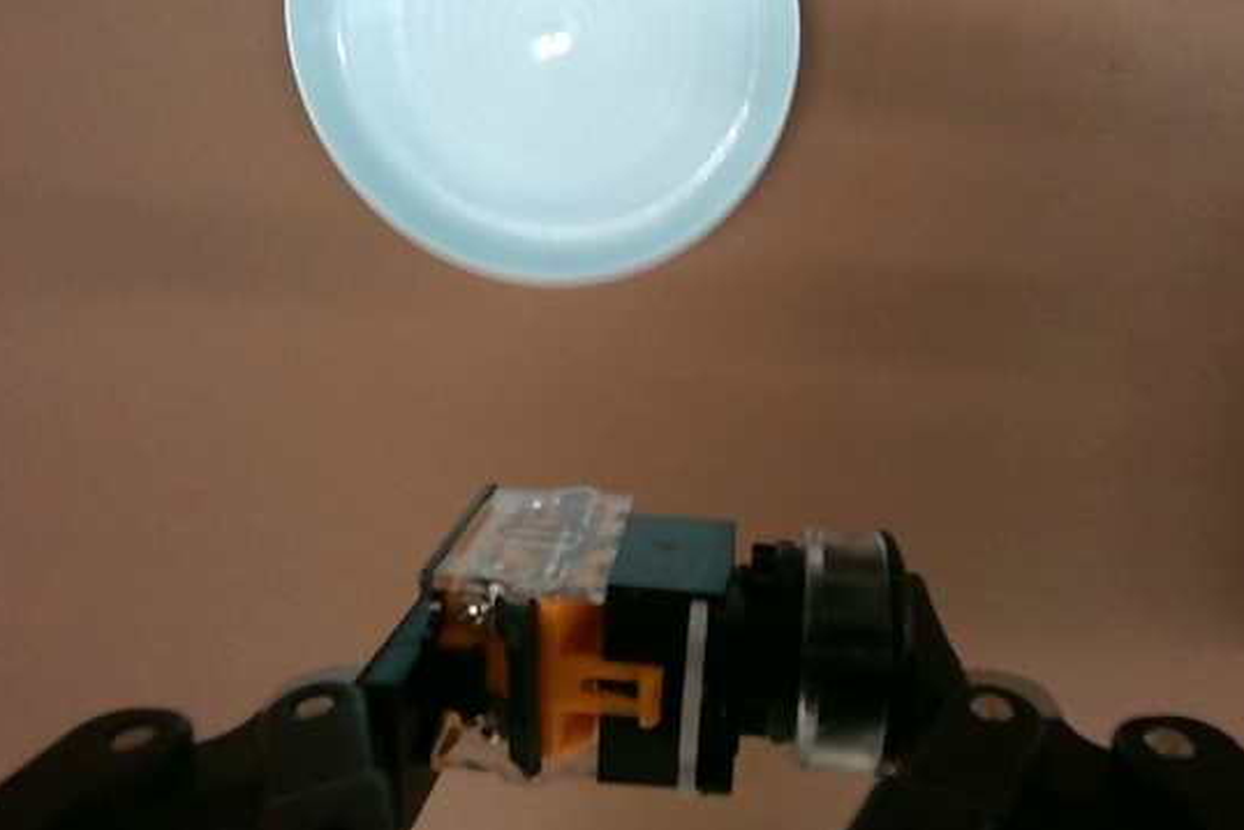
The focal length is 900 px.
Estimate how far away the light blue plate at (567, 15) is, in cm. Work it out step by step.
Real size ≈ 18.3 cm
Edge pixels: (287, 15), (796, 15)
Size in the image = 796 - 287 = 509 px
Depth = focal length * real size / size in the image = 900 * 18.3 / 509 = 32.4 cm
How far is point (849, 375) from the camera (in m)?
0.387
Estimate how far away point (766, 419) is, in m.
0.393
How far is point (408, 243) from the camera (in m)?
0.364
